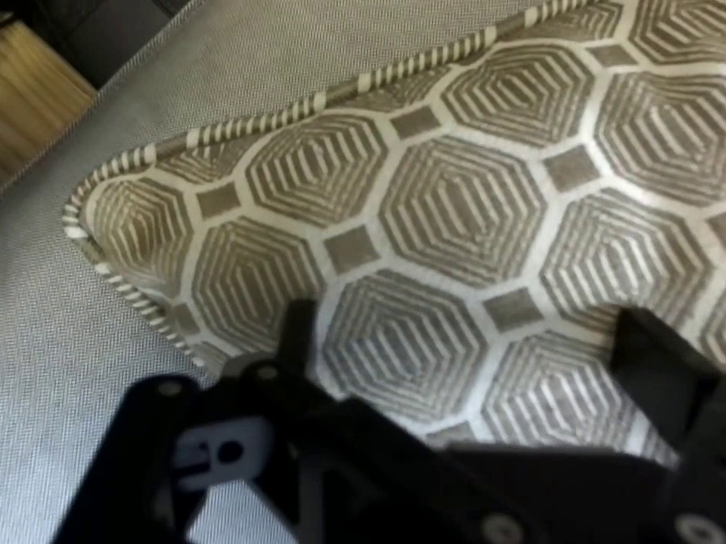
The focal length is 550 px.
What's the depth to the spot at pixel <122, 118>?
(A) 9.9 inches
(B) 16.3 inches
A
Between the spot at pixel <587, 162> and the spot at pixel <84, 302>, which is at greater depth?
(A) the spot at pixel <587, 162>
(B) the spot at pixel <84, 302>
B
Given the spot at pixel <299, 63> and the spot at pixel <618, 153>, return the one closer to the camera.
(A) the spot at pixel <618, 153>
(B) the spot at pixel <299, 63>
A
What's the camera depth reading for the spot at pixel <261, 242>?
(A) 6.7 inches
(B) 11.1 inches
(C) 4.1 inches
A
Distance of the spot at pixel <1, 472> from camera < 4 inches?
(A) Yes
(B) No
B
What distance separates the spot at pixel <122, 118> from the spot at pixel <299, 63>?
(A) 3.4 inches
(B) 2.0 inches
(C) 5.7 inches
A
